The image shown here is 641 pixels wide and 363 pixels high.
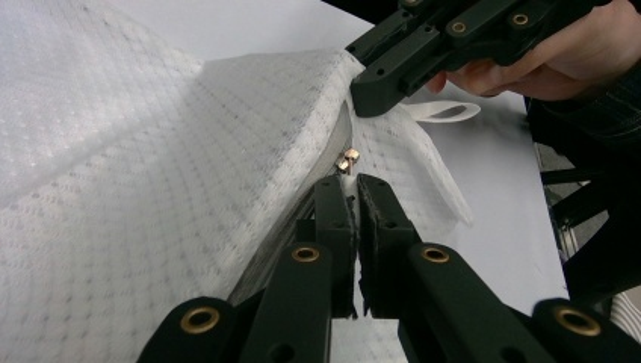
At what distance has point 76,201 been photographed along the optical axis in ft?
0.43

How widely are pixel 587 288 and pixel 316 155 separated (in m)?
0.44

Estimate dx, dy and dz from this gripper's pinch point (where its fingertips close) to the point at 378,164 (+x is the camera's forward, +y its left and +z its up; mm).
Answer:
(40, -17, 16)

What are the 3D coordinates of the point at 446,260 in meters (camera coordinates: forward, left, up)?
(0.066, -0.026, -0.016)

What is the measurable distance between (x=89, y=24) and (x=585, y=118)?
32.1 cm

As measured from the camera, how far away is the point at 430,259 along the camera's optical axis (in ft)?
0.22

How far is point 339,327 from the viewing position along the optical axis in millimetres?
133

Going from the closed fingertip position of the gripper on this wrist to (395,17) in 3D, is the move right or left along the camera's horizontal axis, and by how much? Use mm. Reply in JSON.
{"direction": "right", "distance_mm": 25}

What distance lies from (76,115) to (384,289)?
15.9 centimetres

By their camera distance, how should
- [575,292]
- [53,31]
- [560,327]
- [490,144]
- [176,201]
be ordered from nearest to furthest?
[560,327] < [176,201] < [53,31] < [490,144] < [575,292]

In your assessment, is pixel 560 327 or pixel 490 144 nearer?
pixel 560 327

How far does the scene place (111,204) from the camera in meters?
0.13

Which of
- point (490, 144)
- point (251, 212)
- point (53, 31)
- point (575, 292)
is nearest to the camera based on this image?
point (251, 212)

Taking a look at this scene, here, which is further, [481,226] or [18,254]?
[481,226]

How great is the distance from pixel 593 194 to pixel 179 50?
1.54 m

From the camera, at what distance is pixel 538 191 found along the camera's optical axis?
23.4cm

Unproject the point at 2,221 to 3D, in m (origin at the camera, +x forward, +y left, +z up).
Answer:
(0.117, 0.114, -0.014)

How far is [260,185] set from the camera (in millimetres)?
92

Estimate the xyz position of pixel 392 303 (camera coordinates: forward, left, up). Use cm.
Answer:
(7.4, -1.6, -2.7)

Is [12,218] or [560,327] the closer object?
[560,327]

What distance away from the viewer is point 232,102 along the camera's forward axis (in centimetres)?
14.6

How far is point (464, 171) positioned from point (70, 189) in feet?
0.71

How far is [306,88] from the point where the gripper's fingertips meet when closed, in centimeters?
4.4

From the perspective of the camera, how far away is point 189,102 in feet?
0.57

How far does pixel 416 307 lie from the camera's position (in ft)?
0.21

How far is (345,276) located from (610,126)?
0.24 meters

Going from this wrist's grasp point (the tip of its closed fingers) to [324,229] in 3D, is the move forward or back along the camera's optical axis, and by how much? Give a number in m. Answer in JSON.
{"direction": "back", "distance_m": 0.038}
